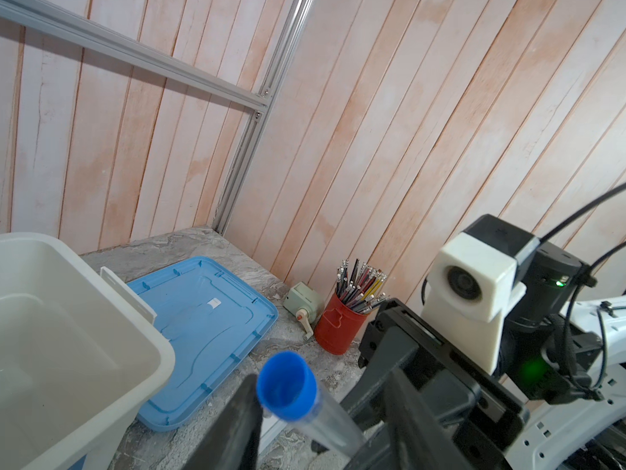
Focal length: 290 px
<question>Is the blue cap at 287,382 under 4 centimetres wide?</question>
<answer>yes</answer>
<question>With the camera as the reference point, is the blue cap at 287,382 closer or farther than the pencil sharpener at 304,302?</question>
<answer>closer</answer>
